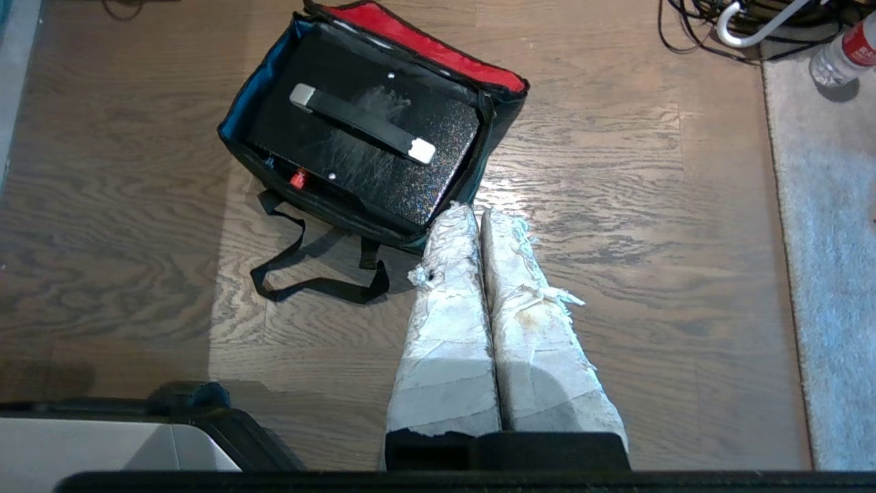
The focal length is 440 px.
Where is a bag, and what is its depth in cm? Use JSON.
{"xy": [357, 26], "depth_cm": 53.3}
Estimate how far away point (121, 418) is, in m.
0.366
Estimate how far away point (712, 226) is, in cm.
61.9
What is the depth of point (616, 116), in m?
0.651
